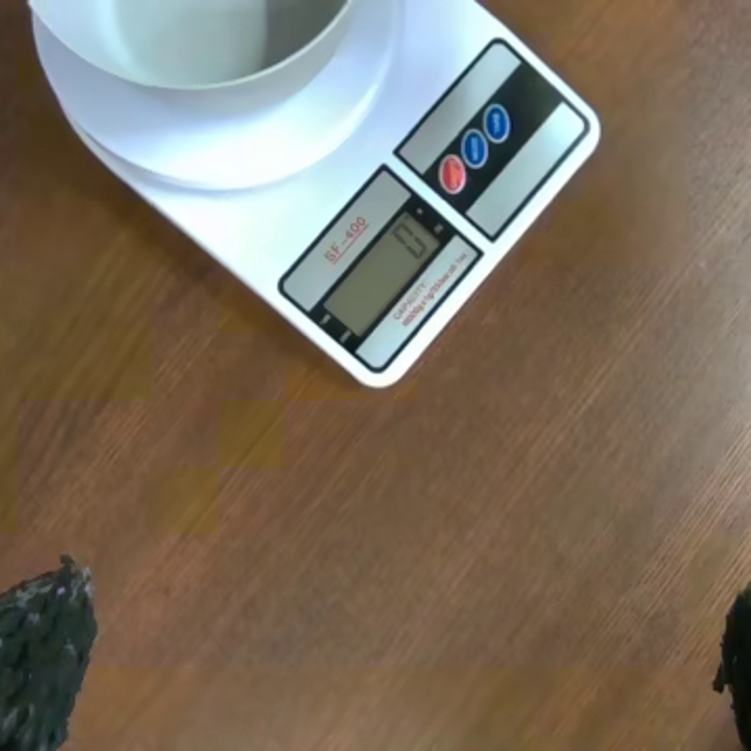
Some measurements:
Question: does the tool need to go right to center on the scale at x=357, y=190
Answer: No

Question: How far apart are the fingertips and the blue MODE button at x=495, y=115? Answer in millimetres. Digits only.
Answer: 240

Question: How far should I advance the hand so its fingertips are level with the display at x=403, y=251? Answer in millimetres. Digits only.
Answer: 204

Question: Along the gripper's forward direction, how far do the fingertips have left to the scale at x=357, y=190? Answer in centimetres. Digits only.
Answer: 21.2

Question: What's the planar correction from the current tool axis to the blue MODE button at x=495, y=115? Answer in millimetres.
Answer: right by 32, up by 46

